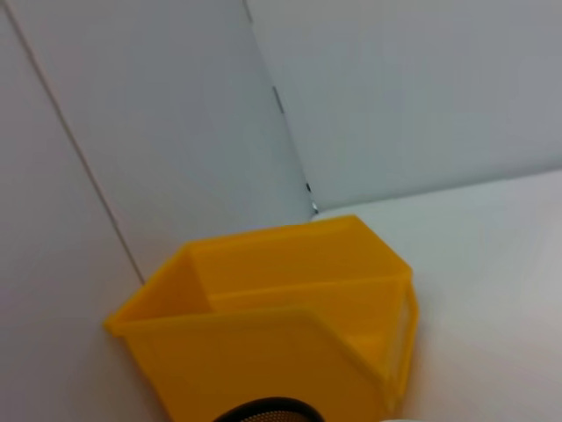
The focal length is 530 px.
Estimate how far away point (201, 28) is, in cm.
63.1
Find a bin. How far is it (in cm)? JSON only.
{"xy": [264, 344], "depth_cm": 37.7}
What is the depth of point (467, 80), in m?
0.691
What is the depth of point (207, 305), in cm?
53.6
